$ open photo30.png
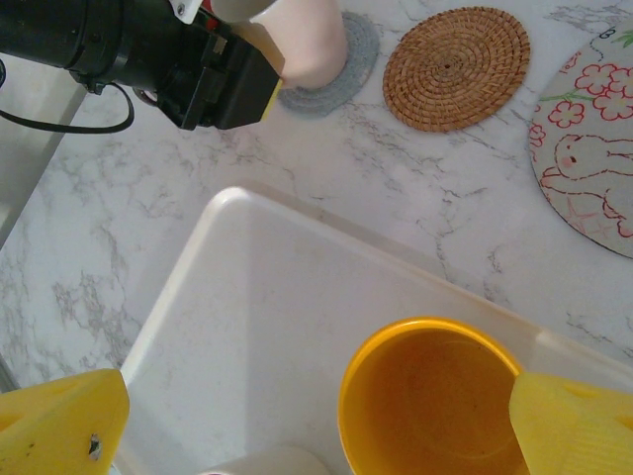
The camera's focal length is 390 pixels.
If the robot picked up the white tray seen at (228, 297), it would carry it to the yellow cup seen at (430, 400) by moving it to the right in the frame.
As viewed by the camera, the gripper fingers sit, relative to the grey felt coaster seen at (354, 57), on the left.
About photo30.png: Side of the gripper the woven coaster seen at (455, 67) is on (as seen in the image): right
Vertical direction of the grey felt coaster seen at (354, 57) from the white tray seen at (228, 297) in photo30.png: up
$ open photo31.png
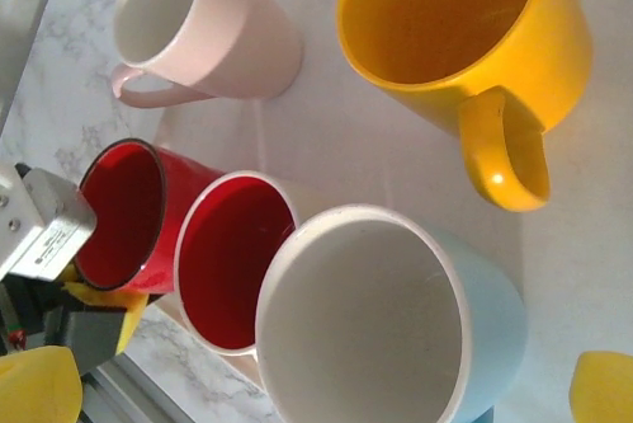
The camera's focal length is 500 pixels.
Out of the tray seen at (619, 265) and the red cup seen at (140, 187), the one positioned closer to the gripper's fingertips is the tray.
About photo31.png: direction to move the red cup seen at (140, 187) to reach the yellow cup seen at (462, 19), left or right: right
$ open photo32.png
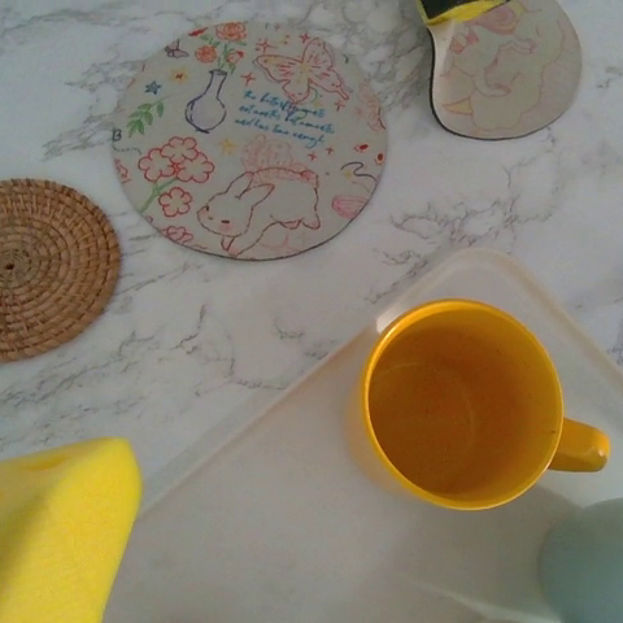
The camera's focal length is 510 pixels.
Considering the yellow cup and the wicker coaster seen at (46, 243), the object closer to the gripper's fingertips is the yellow cup.
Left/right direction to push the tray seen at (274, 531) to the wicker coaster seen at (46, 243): left.
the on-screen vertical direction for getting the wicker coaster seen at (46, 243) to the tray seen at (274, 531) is down
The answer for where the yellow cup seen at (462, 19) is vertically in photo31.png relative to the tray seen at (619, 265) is up.
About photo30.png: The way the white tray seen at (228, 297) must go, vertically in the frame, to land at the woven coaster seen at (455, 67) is up.
